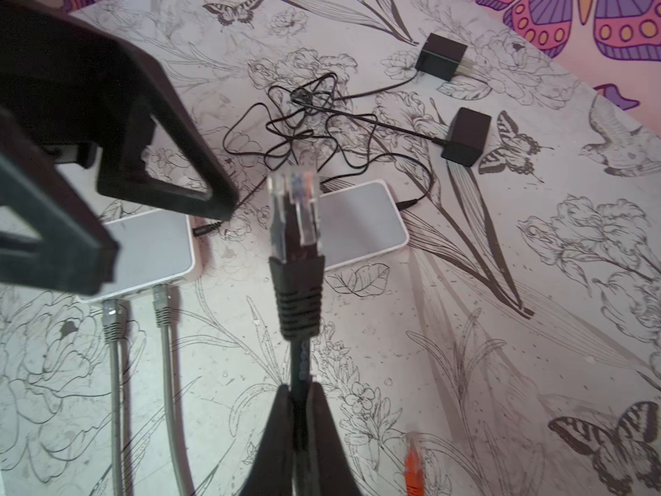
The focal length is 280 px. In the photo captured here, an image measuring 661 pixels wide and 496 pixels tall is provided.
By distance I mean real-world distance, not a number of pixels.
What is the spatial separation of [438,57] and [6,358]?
0.531 meters

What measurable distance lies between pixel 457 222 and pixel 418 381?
0.151m

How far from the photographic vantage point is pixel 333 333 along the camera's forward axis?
0.250m

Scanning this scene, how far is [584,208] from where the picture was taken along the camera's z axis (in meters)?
0.324

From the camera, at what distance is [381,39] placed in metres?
0.390

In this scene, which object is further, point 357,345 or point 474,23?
point 474,23

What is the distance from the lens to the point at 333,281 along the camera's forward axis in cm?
26.6

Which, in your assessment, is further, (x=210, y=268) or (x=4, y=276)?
(x=210, y=268)

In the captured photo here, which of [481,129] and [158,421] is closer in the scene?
[158,421]

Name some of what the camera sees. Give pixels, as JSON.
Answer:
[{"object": "plug", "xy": [296, 215]}]

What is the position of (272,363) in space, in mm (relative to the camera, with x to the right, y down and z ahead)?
(-51, 92, 236)

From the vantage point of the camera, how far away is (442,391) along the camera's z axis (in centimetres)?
24.5

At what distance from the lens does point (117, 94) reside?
113 mm

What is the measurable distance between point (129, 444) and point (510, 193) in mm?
415

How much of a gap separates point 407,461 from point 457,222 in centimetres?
20.4

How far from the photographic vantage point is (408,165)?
0.322 m

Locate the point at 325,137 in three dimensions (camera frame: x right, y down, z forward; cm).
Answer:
(-0.8, -12.0, 32.2)

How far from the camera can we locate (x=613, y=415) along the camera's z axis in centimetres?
25.5
